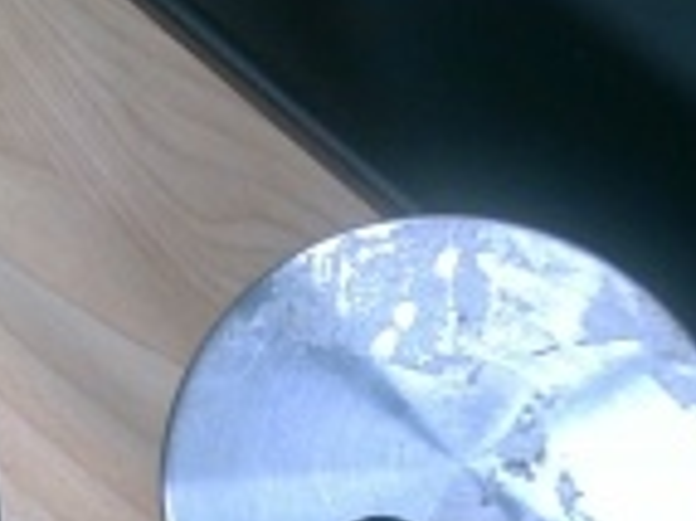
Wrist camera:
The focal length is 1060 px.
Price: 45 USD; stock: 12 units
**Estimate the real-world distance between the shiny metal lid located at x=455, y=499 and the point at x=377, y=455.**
Looks like 10mm.

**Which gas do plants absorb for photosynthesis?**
Plants absorb carbon dioxide for photosynthesis.

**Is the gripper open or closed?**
I can't tell, because no gripper fingers are clearly visible.

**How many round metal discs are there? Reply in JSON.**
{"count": 1}

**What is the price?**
The price is 45 USD.

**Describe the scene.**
A round, silvery metal disc with patchy marks on its surface fills the lower right of the view. Behind it is a light wood-grain surface on the left and a large, dark area on the upper right. The picture is rather blurry, and the disc is cut off by the edges.

